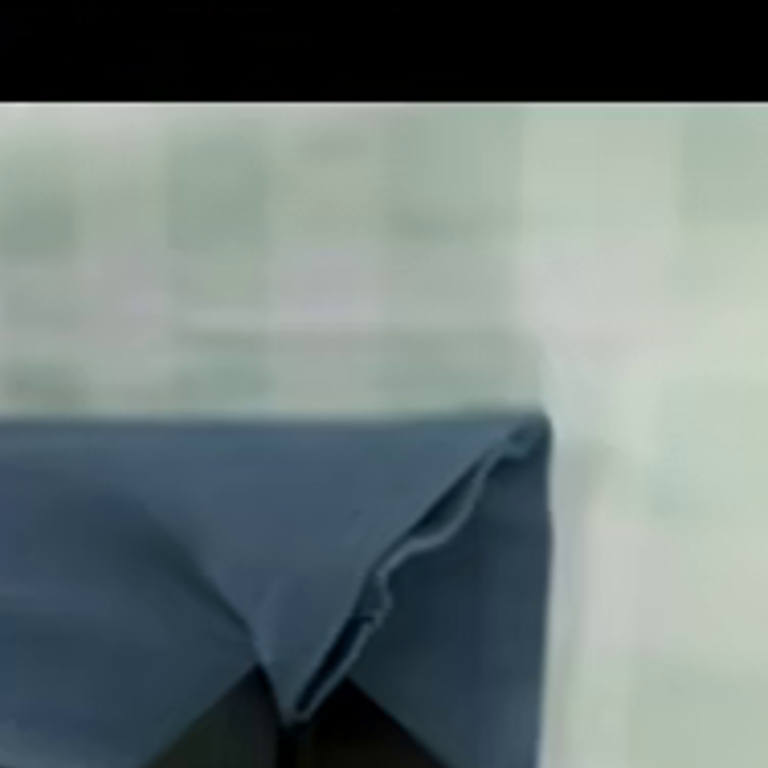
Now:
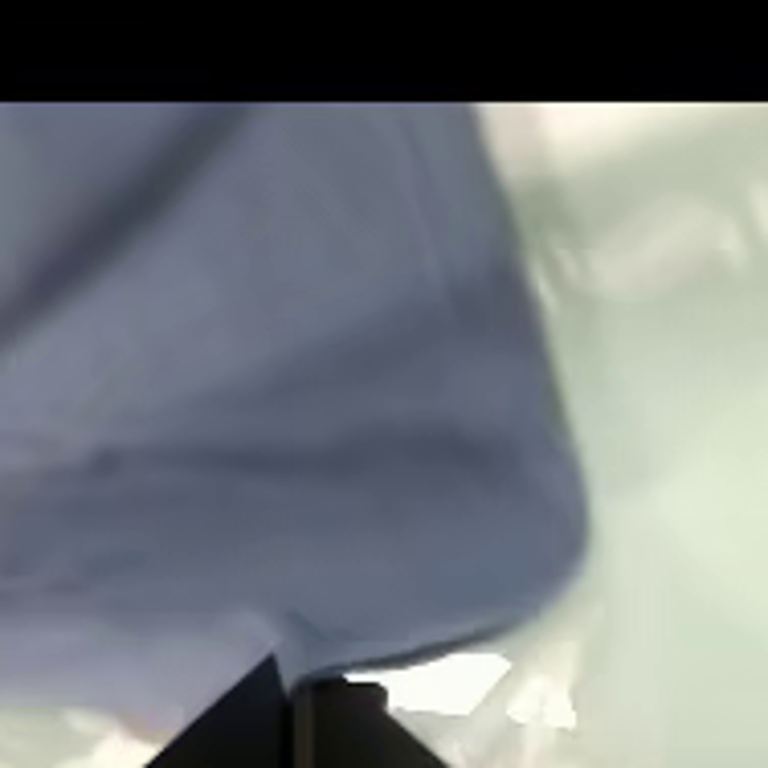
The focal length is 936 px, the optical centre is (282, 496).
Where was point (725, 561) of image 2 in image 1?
out of view
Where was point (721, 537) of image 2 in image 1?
out of view
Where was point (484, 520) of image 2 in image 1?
out of view
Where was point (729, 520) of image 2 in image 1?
out of view
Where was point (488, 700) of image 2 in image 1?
out of view
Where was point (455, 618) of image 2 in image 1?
out of view
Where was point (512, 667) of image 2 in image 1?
out of view
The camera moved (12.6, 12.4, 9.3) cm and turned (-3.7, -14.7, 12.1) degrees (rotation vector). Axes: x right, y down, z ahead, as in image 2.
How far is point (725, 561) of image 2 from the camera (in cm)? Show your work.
Same point in image 1: out of view, so can't triangulate
Depth by eye ≈ 19.3 cm
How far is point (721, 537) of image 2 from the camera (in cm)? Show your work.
Same point in image 1: out of view, so can't triangulate
Depth by eye ≈ 19.1 cm
